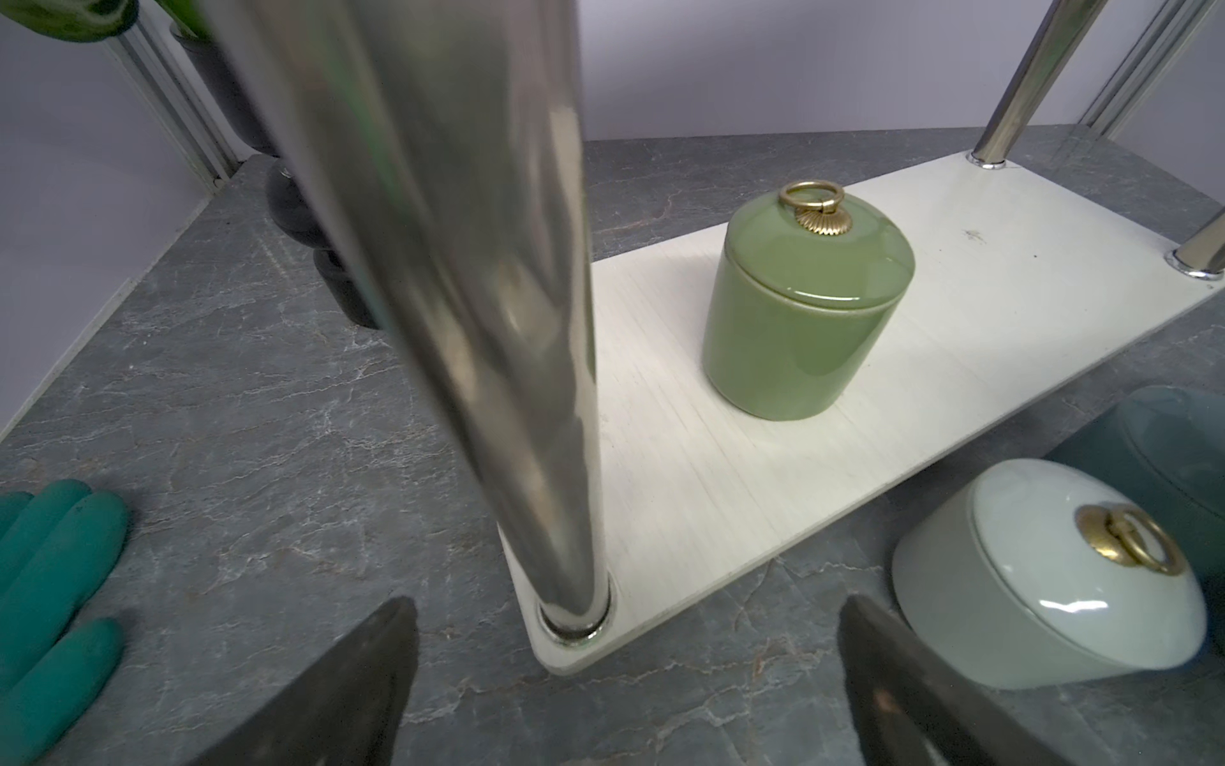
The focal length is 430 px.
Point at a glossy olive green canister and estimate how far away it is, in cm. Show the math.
Pixel: (814, 275)
Edges: (722, 256), (871, 346)
Apparent size = sqrt((871 - 722)**2 + (346 - 256)**2) = 174 px
Actual size ~ 6.9 cm
Depth = focal length * actual size / apparent size = 430 * 6.9 / 174 = 17.1 cm
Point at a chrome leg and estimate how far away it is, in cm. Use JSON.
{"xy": [993, 142], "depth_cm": 35.6}
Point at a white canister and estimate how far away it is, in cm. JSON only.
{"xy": [1044, 586], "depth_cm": 15.1}
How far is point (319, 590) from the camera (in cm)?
22.5
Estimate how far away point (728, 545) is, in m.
0.18
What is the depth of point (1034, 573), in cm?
15.3
